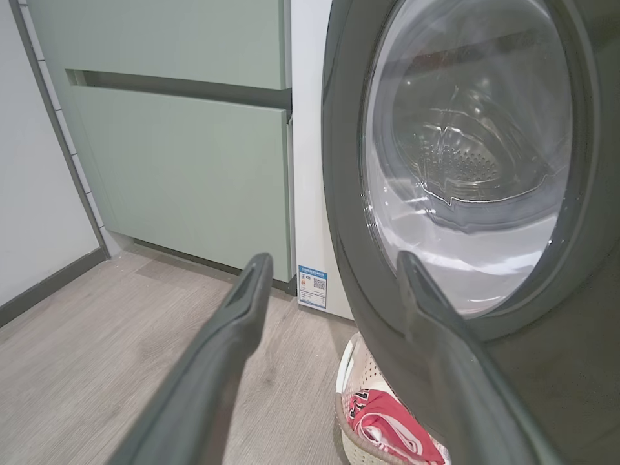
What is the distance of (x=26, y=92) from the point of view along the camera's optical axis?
694 millimetres

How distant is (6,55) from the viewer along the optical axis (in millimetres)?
642

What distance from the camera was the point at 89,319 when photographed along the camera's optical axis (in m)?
0.81

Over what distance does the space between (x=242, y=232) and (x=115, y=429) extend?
0.42 meters

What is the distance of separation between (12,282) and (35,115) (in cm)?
39.3

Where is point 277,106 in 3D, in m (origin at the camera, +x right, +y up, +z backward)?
(-0.054, 0.209, -0.531)

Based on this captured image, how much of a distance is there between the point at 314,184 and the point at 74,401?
2.020 ft

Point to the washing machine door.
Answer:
(467, 161)

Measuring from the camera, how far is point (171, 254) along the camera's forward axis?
1.02 metres

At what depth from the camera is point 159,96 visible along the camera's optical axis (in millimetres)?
613

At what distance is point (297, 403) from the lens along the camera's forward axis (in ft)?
1.99

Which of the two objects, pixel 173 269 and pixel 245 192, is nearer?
pixel 245 192

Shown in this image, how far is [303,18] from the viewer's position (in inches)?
16.93

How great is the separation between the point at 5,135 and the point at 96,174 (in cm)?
18.5

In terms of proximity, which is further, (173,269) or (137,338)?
(173,269)

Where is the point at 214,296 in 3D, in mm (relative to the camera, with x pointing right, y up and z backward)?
(-250, -168, -869)

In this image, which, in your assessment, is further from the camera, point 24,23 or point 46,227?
point 46,227

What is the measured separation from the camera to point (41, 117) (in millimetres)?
736
